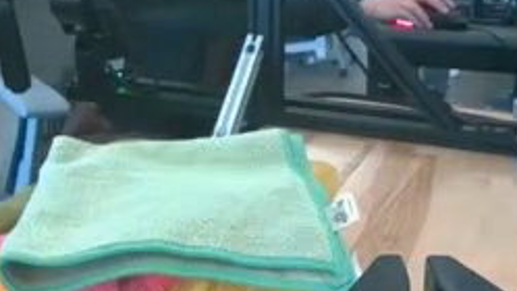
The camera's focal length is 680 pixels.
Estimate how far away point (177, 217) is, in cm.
35.7
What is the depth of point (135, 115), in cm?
90.8
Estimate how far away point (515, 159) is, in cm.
74.4
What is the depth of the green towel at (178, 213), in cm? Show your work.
Physical size ≈ 16.2 cm
Edge pixels: (22, 218), (327, 210)
Apparent size = √((327 − 22)² + (218 − 210)²) = 305 px
Distance from the camera = focal length × physical size ÷ apparent size = 680 × 16.2 ÷ 305 = 36.1 cm
